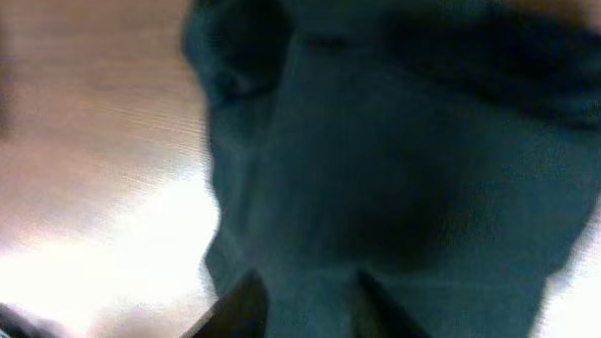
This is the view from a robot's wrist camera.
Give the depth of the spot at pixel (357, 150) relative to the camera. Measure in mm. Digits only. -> 149
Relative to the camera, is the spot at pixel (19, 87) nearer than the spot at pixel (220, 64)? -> no
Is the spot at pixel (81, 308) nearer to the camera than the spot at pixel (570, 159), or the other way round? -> spot at pixel (570, 159)
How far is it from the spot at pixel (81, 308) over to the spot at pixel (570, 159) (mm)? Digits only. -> 418
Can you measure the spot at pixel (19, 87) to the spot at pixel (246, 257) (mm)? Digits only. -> 265
